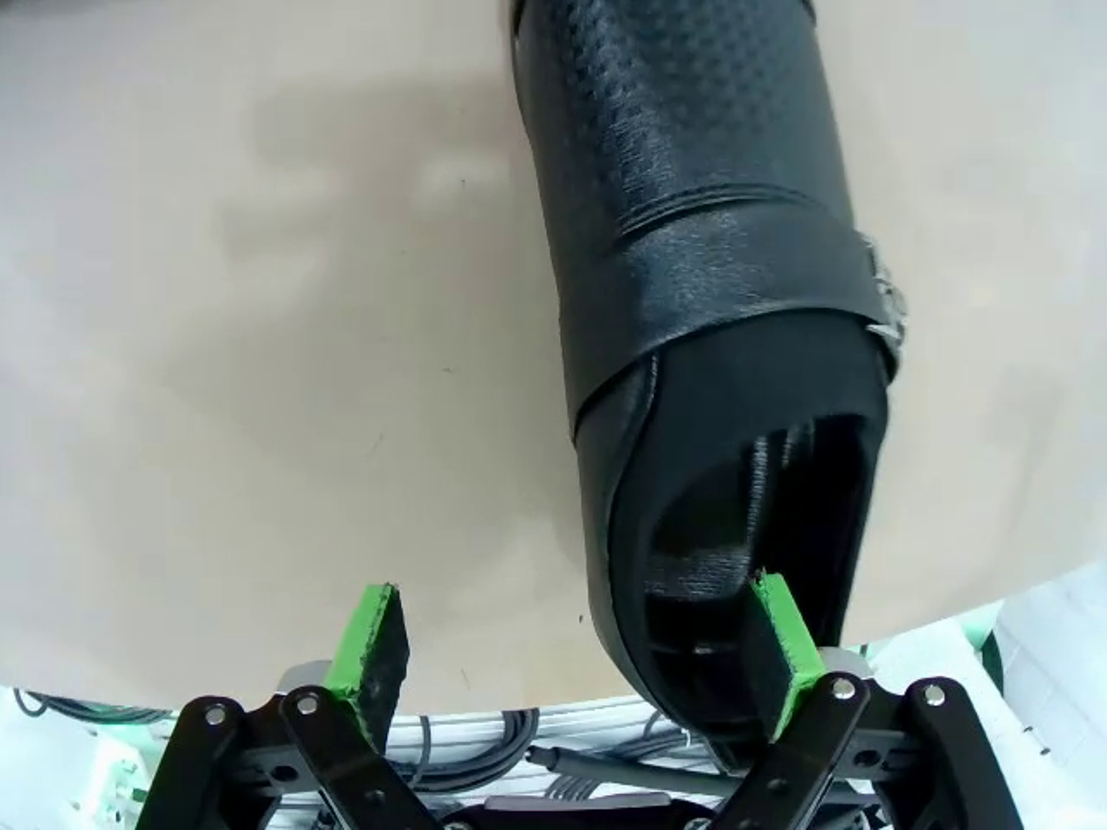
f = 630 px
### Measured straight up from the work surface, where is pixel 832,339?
3.5 inches

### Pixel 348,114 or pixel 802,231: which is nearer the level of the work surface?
pixel 348,114

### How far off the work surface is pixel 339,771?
5.0 inches

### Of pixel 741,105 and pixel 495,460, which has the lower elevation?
pixel 495,460

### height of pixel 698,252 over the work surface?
3.1 inches

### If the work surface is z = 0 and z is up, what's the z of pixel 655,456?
3.5 inches

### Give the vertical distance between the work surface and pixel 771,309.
3.4 inches

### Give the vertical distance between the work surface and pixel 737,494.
3.0 inches

